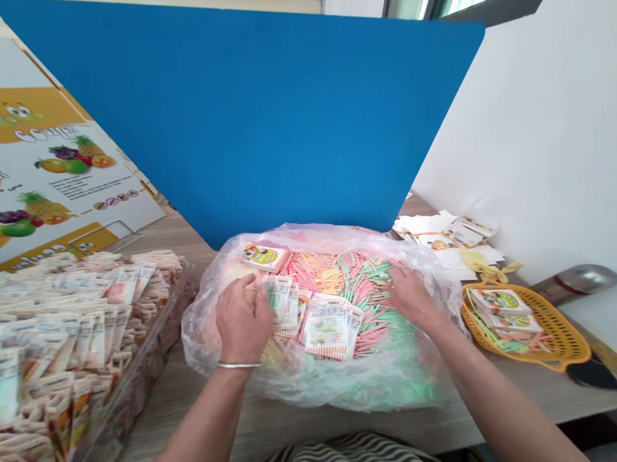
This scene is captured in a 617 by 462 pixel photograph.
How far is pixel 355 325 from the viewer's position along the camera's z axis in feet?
1.114

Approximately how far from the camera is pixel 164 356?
1.422 feet

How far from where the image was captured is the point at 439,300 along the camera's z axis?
38.7 centimetres

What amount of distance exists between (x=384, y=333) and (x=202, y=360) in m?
0.290

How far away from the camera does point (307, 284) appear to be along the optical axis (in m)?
0.406

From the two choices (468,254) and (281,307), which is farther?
(468,254)

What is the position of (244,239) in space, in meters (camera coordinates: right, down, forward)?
(-0.132, 0.023, 0.445)

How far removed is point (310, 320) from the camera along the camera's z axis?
341 mm

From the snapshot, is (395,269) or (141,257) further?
(141,257)

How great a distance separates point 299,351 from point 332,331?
0.064 m

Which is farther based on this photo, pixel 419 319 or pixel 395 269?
pixel 395 269

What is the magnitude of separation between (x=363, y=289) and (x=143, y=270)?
43.0cm

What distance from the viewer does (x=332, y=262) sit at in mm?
460

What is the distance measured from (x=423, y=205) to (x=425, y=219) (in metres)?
0.242

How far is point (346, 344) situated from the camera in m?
0.310

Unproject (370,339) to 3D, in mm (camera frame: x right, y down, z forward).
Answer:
(107, 243, 333)

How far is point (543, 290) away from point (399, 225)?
0.412m

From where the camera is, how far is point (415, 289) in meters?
0.338

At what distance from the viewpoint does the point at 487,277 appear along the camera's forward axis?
1.775 ft

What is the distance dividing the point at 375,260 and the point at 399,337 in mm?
190

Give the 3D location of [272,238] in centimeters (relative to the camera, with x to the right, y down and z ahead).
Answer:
(-7.3, 2.1, 43.9)

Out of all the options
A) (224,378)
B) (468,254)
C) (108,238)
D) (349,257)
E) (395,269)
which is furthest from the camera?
(108,238)

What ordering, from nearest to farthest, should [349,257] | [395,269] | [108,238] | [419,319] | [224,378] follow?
[224,378], [419,319], [395,269], [349,257], [108,238]
